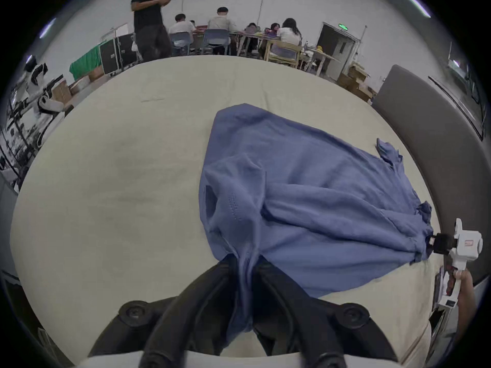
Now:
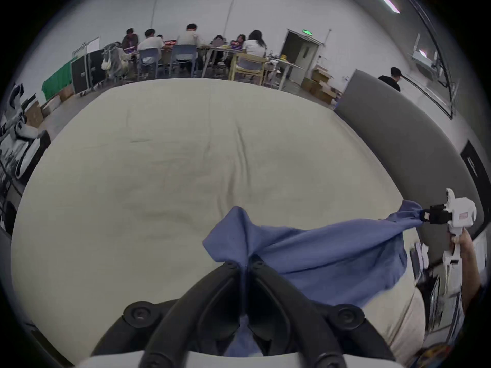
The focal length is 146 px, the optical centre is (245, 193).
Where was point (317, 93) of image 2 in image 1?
[354, 91]
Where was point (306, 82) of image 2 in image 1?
[343, 78]
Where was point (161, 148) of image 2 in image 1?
[162, 109]
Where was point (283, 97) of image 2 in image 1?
[317, 81]
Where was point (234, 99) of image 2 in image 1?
[261, 73]
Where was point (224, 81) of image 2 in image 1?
[253, 59]
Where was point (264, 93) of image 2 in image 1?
[296, 74]
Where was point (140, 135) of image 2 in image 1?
[147, 99]
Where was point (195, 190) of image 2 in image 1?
[184, 152]
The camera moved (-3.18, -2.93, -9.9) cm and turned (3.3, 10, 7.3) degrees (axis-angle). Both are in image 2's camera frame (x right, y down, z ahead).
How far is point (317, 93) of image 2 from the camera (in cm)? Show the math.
Match in image 1: (354, 91)
Lens distortion: too large to triangulate
Depth by eye ~ 393.7 cm
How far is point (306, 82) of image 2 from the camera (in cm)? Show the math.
Match in image 1: (343, 78)
Lens distortion: too large to triangulate
Depth by eye ~ 425.7 cm
